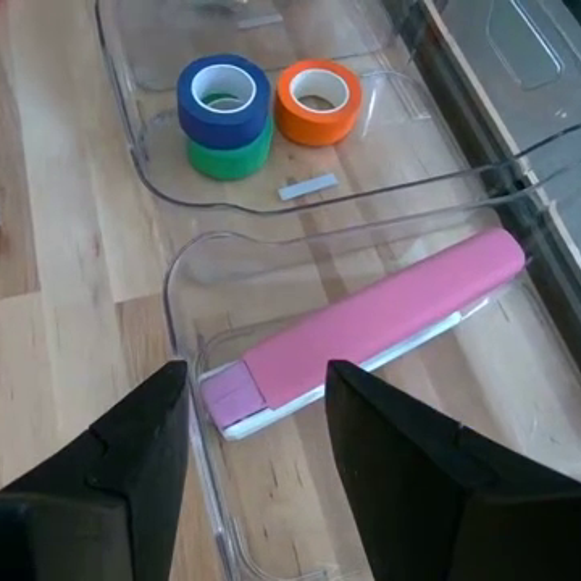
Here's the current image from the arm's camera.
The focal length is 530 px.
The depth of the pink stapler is 0.256 m.
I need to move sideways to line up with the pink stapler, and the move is 0.064 m right.
